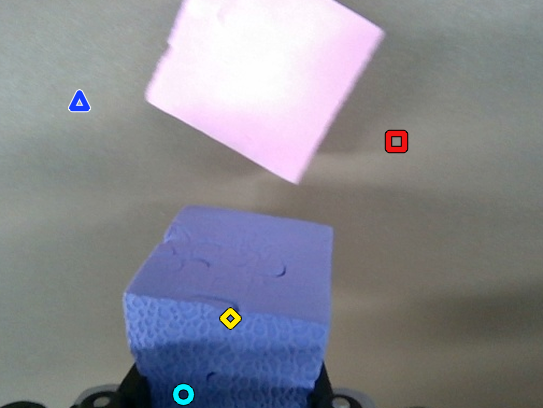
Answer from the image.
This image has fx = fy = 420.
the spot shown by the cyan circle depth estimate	126 millimetres
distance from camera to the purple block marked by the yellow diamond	112 millimetres
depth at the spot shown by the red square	205 millimetres
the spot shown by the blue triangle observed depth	211 millimetres
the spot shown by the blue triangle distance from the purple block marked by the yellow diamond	156 millimetres
